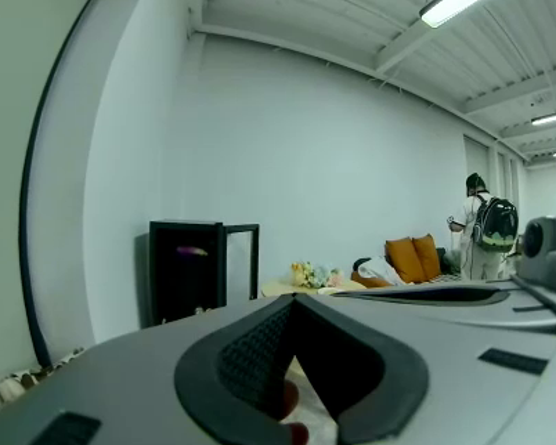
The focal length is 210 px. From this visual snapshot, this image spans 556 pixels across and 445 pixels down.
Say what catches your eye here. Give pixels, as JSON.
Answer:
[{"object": "backpack", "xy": [488, 230]}]

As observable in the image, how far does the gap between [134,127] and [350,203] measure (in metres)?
1.792

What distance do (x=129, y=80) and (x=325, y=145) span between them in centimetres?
159.9

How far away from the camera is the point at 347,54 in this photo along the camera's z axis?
5.351 feet

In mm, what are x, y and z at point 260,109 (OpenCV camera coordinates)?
(-158, -972, 1640)

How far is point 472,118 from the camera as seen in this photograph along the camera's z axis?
2324 millimetres

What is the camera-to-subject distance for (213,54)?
58.67 inches

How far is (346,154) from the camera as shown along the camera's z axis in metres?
1.884

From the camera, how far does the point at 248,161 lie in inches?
64.73

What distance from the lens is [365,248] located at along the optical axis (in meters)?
2.013

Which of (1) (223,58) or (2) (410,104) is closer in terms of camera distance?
(1) (223,58)

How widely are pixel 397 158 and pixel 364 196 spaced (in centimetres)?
68.2

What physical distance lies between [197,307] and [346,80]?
243.1 centimetres

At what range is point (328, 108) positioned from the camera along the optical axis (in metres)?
1.812

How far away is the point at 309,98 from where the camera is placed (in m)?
1.753

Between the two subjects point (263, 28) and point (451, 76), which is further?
point (451, 76)

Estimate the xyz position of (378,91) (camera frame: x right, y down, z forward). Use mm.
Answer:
(1163, -1495, 1968)

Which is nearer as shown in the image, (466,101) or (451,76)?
(451,76)
